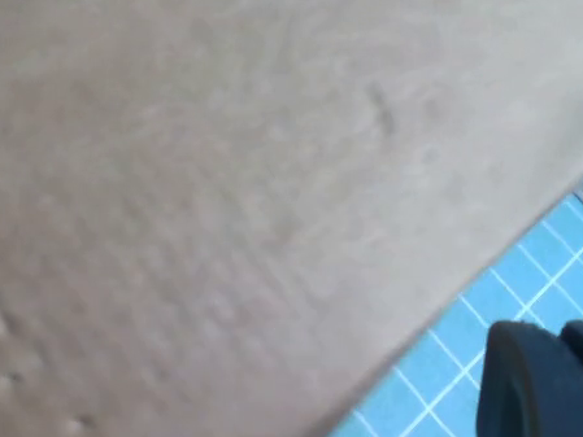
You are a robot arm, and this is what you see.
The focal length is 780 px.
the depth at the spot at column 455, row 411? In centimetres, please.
48.4 cm

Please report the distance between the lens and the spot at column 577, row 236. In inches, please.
25.0 in

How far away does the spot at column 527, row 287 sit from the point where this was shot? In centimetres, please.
57.6 cm

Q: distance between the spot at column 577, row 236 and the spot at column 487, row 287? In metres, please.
0.123 m

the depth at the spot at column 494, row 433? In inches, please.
4.4 in

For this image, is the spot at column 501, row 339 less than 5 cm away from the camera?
Nope

